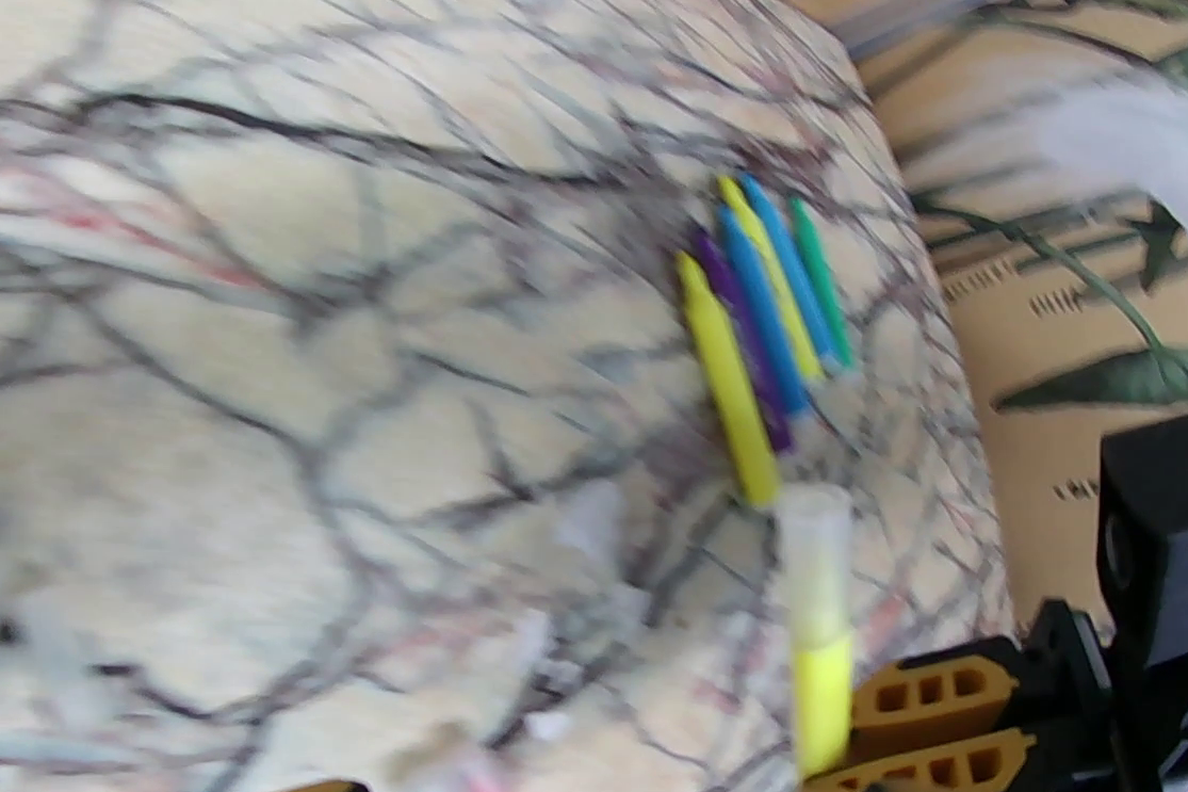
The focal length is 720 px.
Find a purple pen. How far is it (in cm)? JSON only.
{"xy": [727, 289], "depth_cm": 32.5}
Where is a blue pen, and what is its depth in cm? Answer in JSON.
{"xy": [741, 247], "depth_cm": 34.3}
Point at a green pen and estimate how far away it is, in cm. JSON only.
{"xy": [807, 240], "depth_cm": 40.1}
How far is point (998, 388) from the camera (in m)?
0.654
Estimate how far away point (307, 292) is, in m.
0.191
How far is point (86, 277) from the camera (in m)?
0.142
